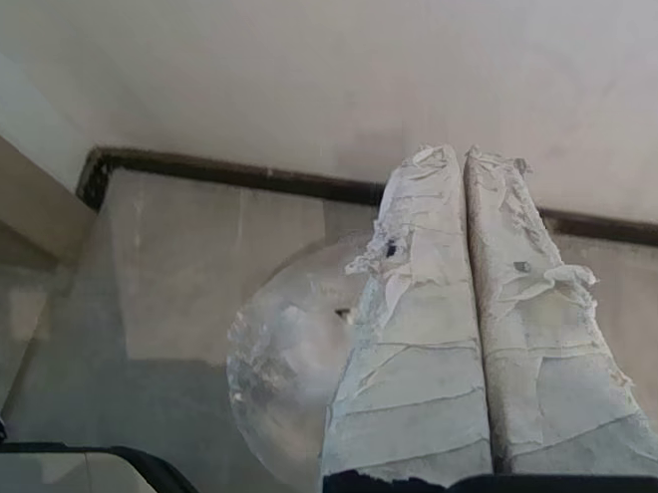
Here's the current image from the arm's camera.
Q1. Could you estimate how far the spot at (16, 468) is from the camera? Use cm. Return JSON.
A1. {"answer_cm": 48.8}

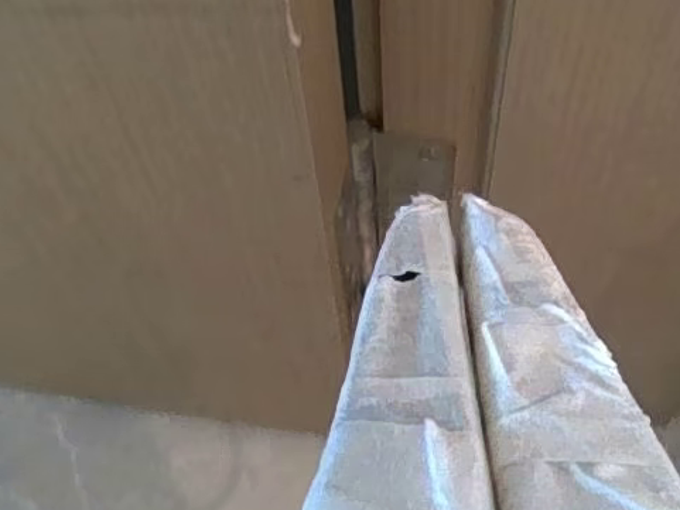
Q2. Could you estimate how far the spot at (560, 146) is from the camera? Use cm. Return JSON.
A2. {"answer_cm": 45.3}

